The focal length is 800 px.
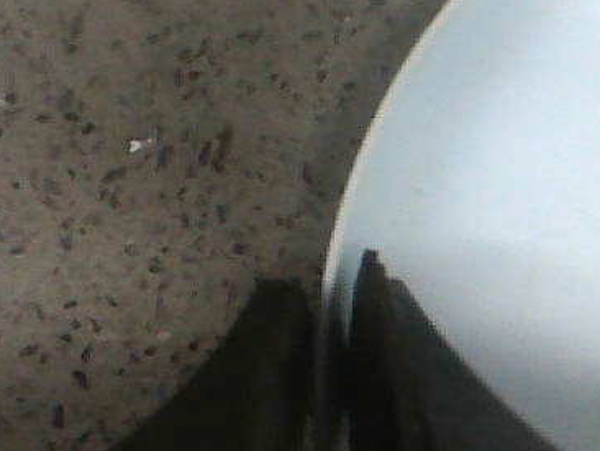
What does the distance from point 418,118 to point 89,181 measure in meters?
0.058

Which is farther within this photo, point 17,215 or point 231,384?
point 17,215

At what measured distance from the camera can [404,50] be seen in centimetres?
14.5

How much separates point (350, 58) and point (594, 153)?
0.157ft

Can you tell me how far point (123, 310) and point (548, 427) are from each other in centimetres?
7.4

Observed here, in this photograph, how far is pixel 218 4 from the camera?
0.472ft

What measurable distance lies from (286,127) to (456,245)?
0.036m

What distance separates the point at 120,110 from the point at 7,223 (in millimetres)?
26

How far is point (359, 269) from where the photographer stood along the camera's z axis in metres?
0.132

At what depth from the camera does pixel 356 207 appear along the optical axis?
0.447 ft

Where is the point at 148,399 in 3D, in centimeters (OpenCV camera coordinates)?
(-2.4, 2.8, 13.4)

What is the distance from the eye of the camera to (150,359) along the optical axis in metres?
0.135

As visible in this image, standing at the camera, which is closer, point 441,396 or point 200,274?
point 441,396

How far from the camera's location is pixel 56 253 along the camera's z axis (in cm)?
13.6

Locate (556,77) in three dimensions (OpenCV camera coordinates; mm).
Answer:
(47, -27, 144)

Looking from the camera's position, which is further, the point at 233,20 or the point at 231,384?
the point at 233,20

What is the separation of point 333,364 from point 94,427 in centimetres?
3.9

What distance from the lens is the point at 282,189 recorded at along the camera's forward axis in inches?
5.53

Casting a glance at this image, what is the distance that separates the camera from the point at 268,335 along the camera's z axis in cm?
10.2

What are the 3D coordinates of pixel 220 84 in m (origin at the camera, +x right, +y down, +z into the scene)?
(-0.014, -0.025, 0.142)

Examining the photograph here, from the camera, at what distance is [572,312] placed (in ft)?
0.465
